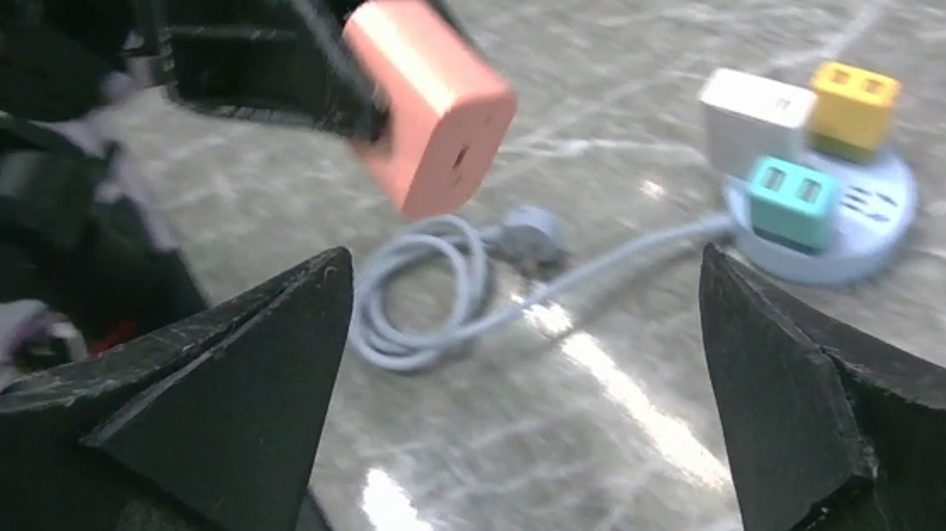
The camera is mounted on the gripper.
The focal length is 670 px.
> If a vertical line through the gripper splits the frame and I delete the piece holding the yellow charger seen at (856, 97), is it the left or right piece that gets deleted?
right
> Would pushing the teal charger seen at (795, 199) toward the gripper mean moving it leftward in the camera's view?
yes
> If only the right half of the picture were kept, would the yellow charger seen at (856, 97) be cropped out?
no
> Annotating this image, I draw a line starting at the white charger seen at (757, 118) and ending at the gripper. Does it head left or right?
left
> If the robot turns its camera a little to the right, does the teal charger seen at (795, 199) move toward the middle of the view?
yes
